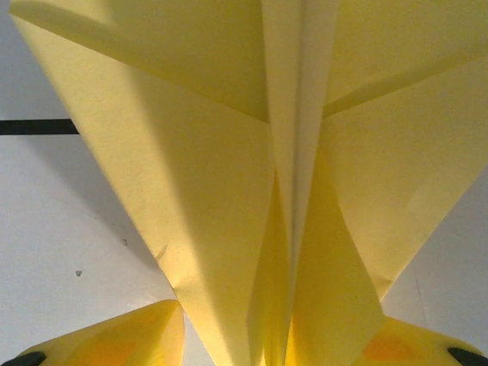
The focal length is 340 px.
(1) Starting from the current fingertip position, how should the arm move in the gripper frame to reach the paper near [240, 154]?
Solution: 0.1 cm to the left; 4.4 cm up; 0.7 cm forward.
